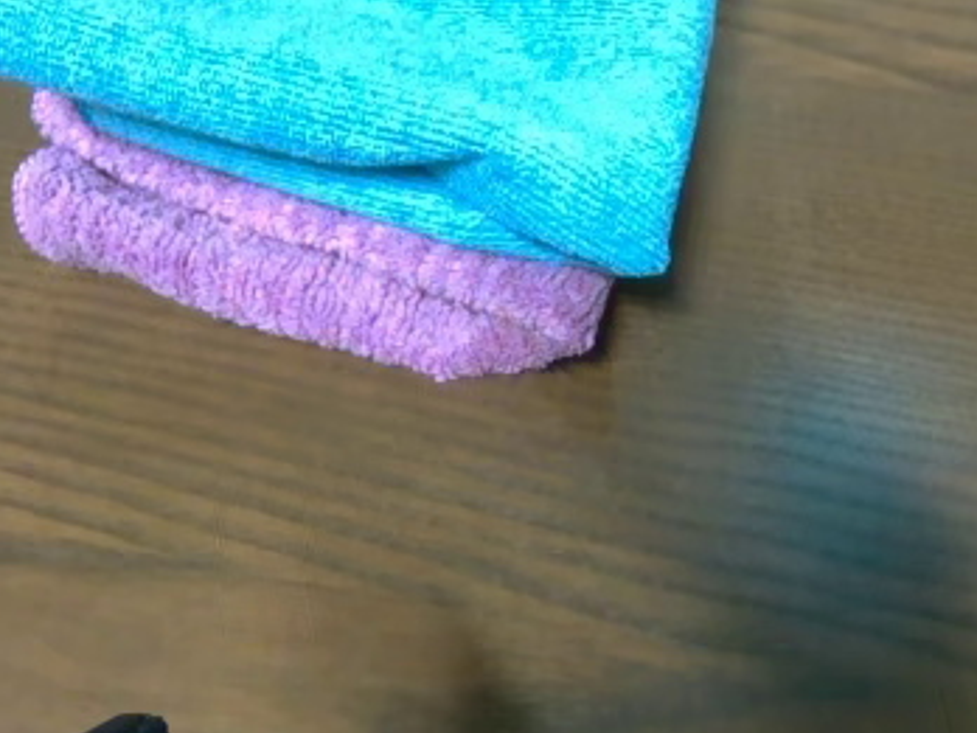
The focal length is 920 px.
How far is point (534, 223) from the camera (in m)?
0.190
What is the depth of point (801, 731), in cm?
18.0
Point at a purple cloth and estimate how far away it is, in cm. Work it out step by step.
Location: (287, 265)
Endpoints: (21, 167), (581, 351)
Size in pixels = sqrt((581 - 21)**2 + (351 - 167)**2) = 589 px
Physical size ~ 14.5 cm
Depth = focal length * physical size / size in pixels = 920 * 14.5 / 589 = 22.6 cm
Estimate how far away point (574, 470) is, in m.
0.210
